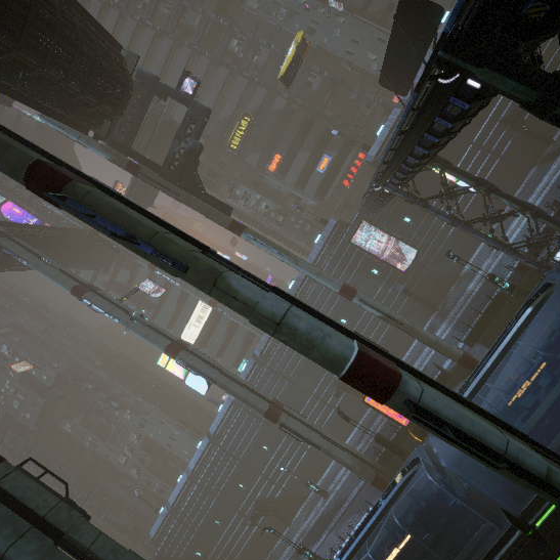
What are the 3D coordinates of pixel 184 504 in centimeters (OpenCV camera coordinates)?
(-1216, 2870, 4035)

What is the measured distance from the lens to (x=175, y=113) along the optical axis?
46.9 metres

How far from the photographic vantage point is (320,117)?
44.7 m

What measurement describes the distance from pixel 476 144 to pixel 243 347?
38.7 meters

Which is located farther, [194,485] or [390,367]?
[194,485]

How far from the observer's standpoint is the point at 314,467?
37.0m

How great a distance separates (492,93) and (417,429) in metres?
20.5

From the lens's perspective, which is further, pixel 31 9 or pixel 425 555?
pixel 31 9

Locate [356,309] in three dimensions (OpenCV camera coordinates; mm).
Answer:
(8209, 3265, 35068)

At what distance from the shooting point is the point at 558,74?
23.9 feet

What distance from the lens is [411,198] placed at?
810 inches

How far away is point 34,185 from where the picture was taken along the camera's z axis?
8.04 metres

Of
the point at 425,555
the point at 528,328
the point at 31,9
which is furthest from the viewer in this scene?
the point at 528,328

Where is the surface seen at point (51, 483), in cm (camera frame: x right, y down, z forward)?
(-4368, 3908, 6027)

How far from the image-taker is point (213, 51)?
1986 inches

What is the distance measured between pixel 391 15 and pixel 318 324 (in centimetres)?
5403

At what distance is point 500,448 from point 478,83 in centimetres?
851

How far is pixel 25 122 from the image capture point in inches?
2248

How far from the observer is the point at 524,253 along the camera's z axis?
2241 centimetres

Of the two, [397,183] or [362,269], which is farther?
[362,269]

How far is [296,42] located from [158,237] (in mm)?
30064

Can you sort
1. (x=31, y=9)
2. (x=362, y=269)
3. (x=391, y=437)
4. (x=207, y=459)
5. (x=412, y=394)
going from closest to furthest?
(x=412, y=394) < (x=31, y=9) < (x=391, y=437) < (x=362, y=269) < (x=207, y=459)

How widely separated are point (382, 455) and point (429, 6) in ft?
89.3
